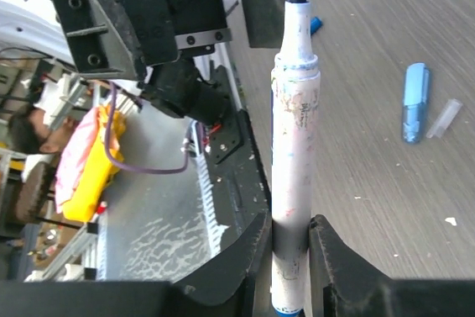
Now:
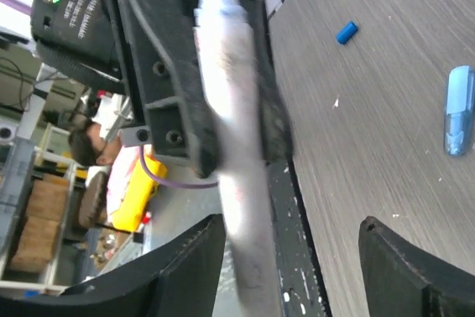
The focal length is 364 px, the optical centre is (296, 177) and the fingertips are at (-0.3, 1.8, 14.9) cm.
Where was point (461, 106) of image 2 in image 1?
[417, 98]
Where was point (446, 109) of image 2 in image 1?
[403, 101]
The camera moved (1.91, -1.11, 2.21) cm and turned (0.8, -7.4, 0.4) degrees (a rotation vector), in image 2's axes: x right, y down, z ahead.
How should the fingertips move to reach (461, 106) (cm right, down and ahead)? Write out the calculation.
Same point in image 1: (417, 98)
Lens distortion: small, but the shift is too small to rely on once the turn is undone
Depth by eye ≈ 33.7 cm
Right of the camera = (x - centre x) · depth / focal length = (461 - 296) · 33.7 / 364 = 15.3 cm
Down from the camera = (y - centre y) · depth / focal length = (106 - 177) · 33.7 / 364 = -6.6 cm
Offset = (right, down, depth) - fingertips = (15.3, -6.6, 33.7) - (-0.3, 1.8, 14.9) = (15.6, -8.4, 18.8) cm
Between the fingers? no
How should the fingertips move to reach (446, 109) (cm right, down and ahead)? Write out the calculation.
Same point in image 1: (403, 101)
Lens distortion: small
With the camera's turn undone = (403, 101) rotated by (-0.8, 7.4, -0.4) degrees = (455, 102)
Shift in x = 455 - 446 = 9 px, too small to triangulate
Depth by eye ≈ 35.0 cm
Right of the camera = (x - centre x) · depth / focal length = (446 - 296) · 35.0 / 364 = 14.4 cm
Down from the camera = (y - centre y) · depth / focal length = (109 - 177) · 35.0 / 364 = -6.5 cm
Offset = (right, down, depth) - fingertips = (14.4, -6.5, 35.0) - (-0.3, 1.8, 14.9) = (14.7, -8.3, 20.1) cm
Between the fingers? no
